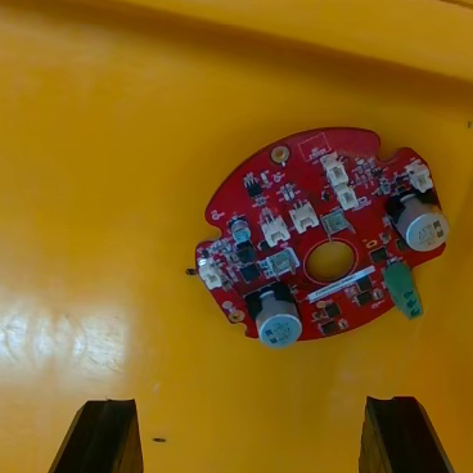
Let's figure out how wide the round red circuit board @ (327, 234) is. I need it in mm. Something like 88 mm.
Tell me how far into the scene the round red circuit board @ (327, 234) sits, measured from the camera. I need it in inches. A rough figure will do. Maybe 7 in.
